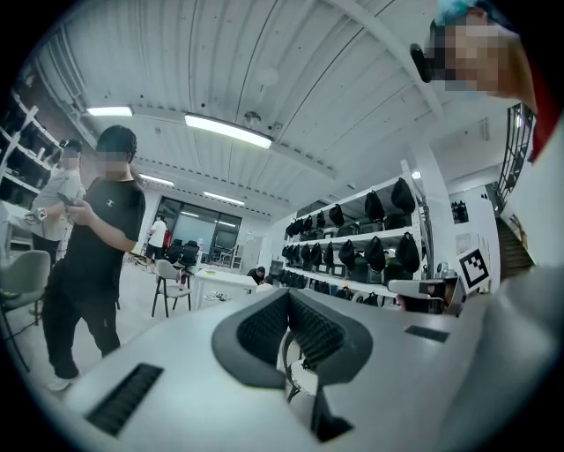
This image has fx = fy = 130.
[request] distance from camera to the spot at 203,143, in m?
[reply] 2.056 metres
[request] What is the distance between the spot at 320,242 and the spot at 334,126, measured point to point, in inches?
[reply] 61.8 inches
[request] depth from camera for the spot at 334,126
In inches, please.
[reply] 59.7 inches
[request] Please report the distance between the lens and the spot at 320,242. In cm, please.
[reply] 156.8 centimetres
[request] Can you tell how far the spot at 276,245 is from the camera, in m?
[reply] 5.414 metres
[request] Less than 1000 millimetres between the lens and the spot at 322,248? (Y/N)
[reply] N
